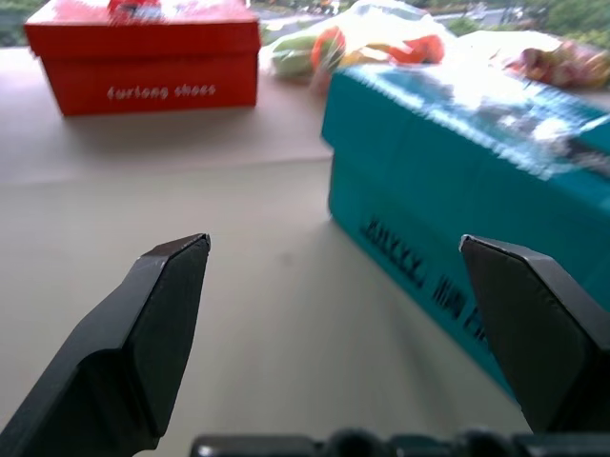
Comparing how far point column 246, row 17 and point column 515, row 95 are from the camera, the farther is point column 246, row 17.
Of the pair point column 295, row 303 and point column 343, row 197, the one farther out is point column 343, row 197.
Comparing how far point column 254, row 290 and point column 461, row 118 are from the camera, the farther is point column 254, row 290.
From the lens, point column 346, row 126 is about 20.3 cm away.
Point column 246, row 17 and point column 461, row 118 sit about 26.0 cm from each other.
